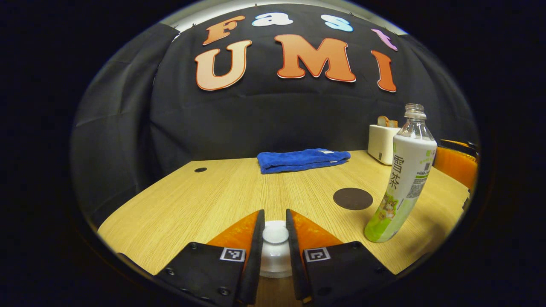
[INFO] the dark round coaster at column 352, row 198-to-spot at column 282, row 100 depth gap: 11.5 inches
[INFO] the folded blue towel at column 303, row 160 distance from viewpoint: 20.1 inches
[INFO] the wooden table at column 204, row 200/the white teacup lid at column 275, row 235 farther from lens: the wooden table
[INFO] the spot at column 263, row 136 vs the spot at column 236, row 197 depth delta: 11.3 inches
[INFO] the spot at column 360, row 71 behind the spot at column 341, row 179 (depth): 2.6 inches
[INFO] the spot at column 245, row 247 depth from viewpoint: 3.2 inches
